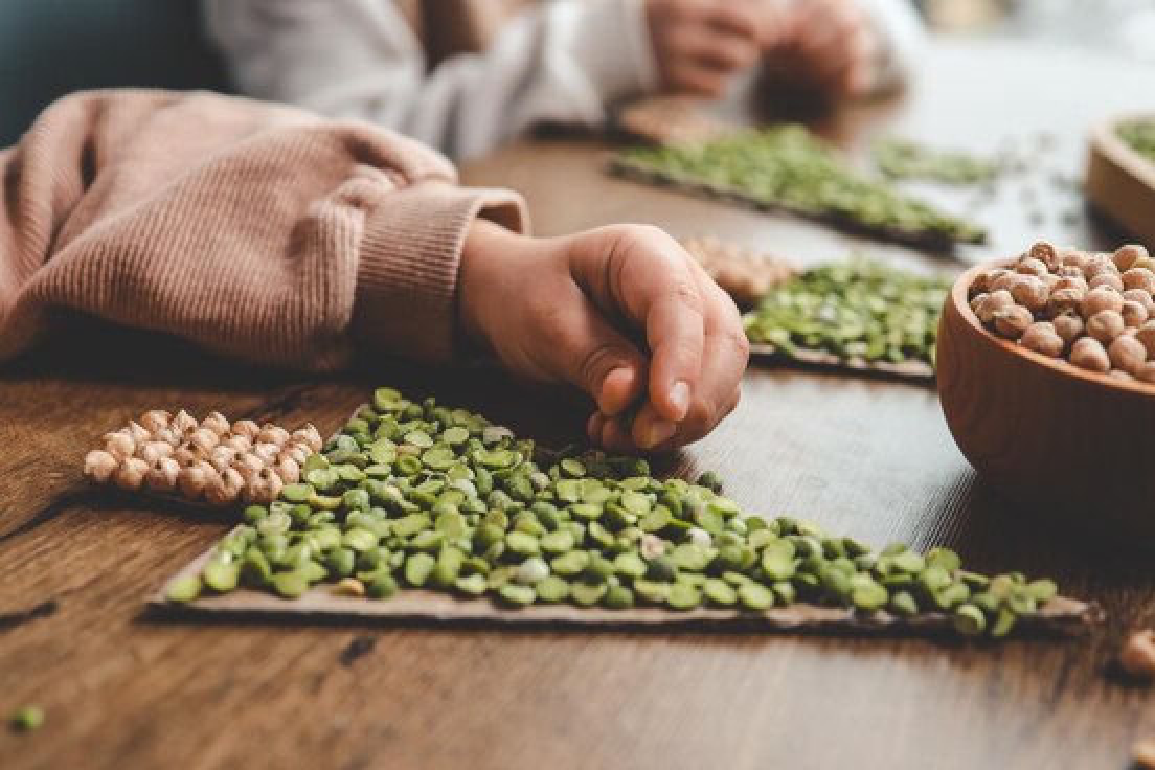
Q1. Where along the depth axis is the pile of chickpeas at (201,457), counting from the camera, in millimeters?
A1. Roughly 402 mm from the viewpoint.

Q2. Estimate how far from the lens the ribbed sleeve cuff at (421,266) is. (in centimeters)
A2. Maybe 47 cm.

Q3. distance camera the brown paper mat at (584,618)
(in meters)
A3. That's 0.36 m.

